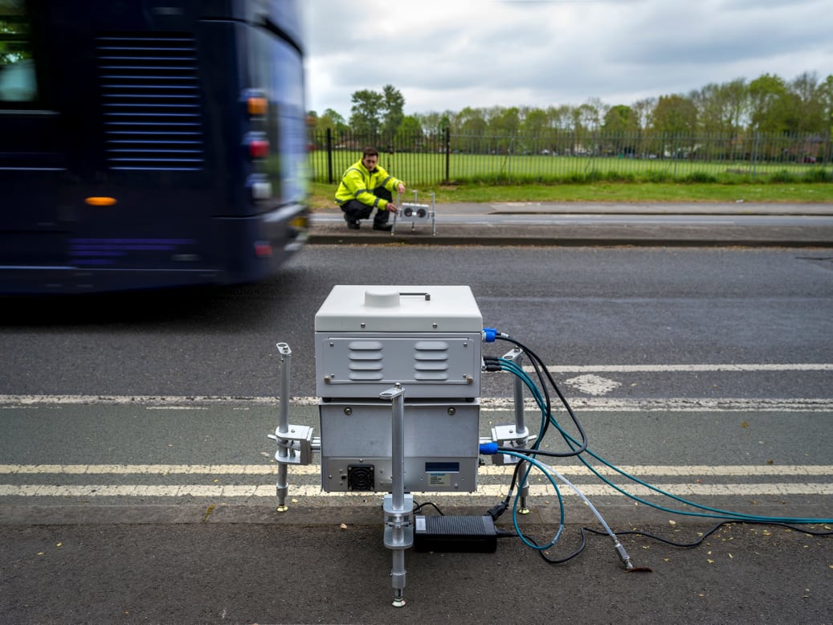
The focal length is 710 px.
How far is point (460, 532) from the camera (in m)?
3.152
